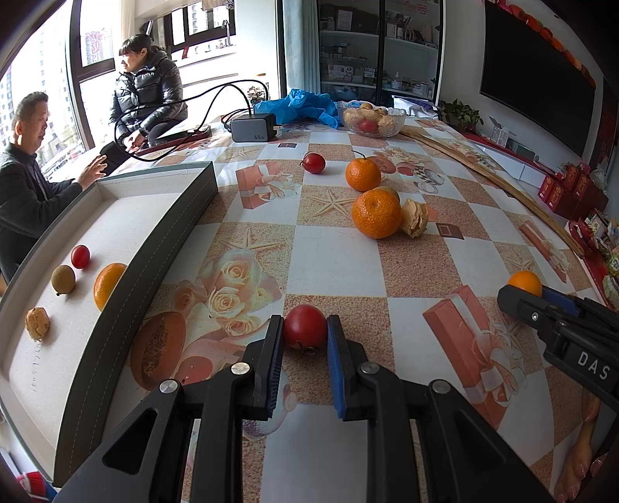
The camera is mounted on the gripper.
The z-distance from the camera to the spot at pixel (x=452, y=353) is 112 mm.
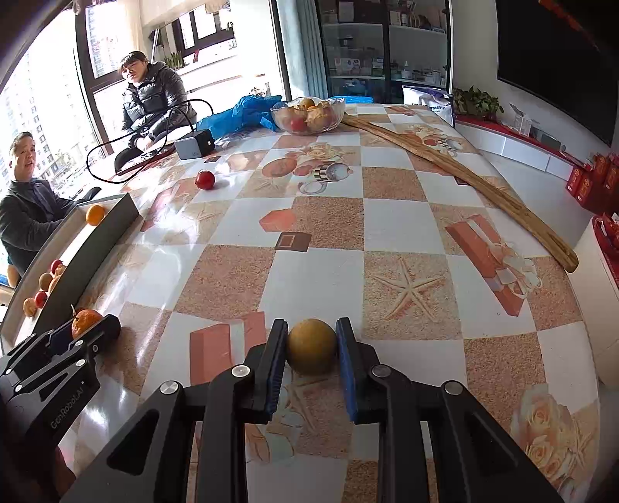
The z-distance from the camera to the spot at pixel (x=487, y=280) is 135 mm.
